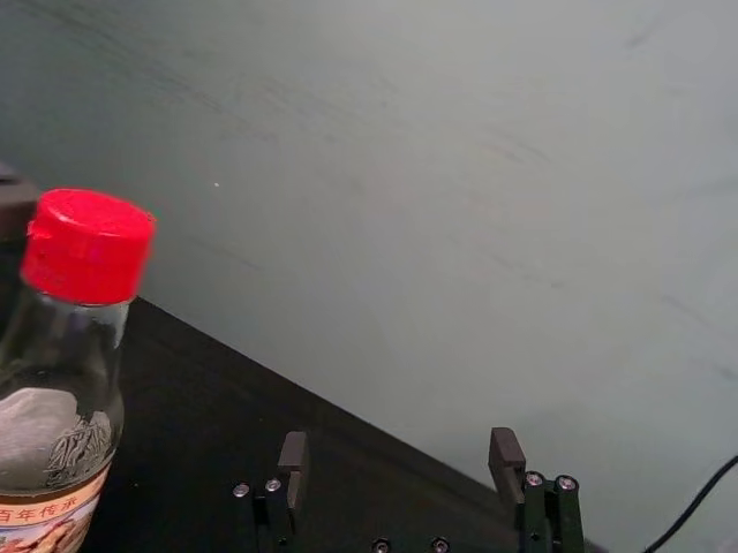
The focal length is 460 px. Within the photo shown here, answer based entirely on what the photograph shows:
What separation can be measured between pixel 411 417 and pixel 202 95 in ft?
1.871

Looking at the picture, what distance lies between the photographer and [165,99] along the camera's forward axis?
0.650m

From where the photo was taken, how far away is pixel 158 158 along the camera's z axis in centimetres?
67.5

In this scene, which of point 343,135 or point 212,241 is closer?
point 343,135

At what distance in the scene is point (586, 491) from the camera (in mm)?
686

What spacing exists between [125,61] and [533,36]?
559mm

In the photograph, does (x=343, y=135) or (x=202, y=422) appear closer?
(x=202, y=422)

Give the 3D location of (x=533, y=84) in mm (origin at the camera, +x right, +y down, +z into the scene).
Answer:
(205, -240, 559)

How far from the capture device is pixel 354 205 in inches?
25.21

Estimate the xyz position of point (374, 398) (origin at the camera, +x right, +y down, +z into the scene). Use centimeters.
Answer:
(0.9, 19.0, 71.5)

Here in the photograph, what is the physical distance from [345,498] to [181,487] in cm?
10.7

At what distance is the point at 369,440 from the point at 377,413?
358 millimetres

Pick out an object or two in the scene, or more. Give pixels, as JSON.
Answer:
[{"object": "cable", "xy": [692, 507]}]

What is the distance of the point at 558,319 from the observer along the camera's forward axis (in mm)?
628

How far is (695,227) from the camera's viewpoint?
22.35 inches

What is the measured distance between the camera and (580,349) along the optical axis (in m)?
0.634

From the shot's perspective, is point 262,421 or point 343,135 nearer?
point 262,421

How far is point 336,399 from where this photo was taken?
0.730 metres
